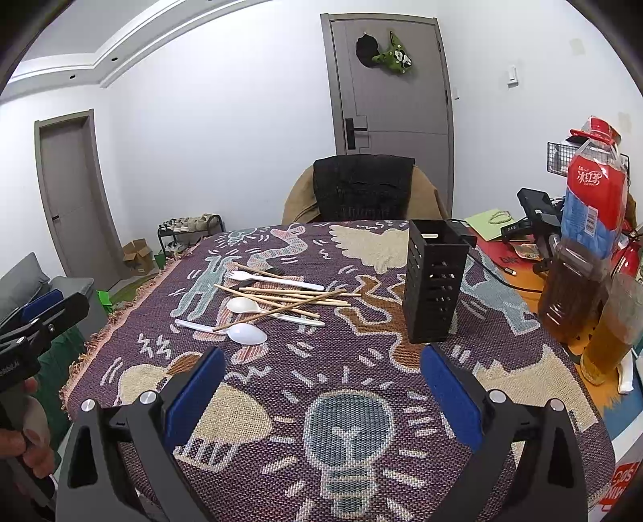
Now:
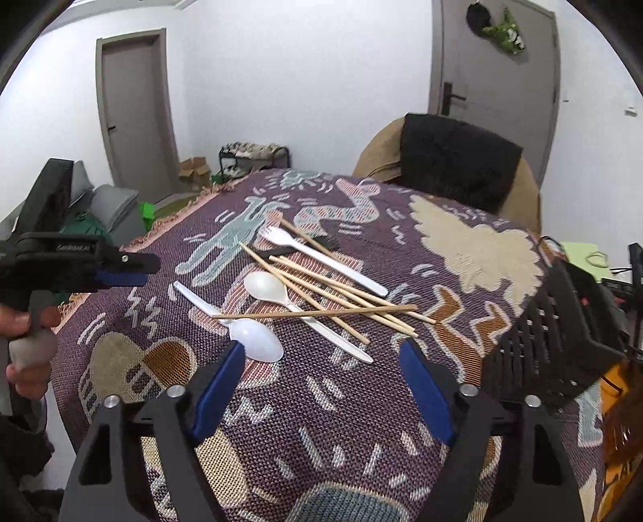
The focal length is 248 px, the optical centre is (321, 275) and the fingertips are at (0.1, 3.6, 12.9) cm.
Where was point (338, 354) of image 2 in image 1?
[302, 327]
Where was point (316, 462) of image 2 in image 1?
[309, 383]
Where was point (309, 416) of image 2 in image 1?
[295, 364]
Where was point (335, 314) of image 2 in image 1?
[292, 307]
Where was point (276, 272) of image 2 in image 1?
[247, 295]
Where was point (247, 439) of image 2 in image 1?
[260, 387]
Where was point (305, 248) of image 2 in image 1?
[262, 277]
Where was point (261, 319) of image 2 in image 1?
[246, 322]
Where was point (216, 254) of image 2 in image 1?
[198, 298]
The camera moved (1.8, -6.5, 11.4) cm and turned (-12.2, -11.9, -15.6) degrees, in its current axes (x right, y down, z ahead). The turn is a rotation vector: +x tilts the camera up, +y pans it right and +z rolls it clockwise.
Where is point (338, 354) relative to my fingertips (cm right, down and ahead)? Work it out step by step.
Same point in image 1: (302, 327)
Lens distortion: small
Without the rotation = (302, 327) rotated by (12.2, 11.9, 15.6) degrees = (347, 274)
Parallax in y = 274 - 354 = -80 px
Pixels from centre = 274 - 275 = -1 px
Depth = (focal length * move down - pixels from centre * move ahead) / parallax = (248 * (-6.5) - (-1) * 11.4) / (-80) = (-1612 - (-11.4)) / (-80) = -1600.6 / (-80) = 20.0 cm
Right of the camera ≈ 1.5 cm
Down from the camera ≈ 6.7 cm
From the fingertips = (right, down, depth) - fingertips = (1.5, 6.7, 20.0) - (0.1, 3.6, 12.9) = (1.4, 3.1, 7.1) cm
If I closed now, would that point be between the fingertips? no
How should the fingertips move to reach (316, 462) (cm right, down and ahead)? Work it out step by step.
Same point in image 1: (309, 383)
Lens distortion: too large to triangulate
Estimated depth ≈ 12.8 cm
Right of the camera ≈ -0.3 cm
Down from the camera ≈ 12.3 cm
From the fingertips = (right, down, depth) - fingertips = (-0.3, 12.3, 12.8) - (0.1, 3.6, 12.9) = (-0.4, 8.7, -0.1) cm
If I closed now, would that point be between the fingertips? no
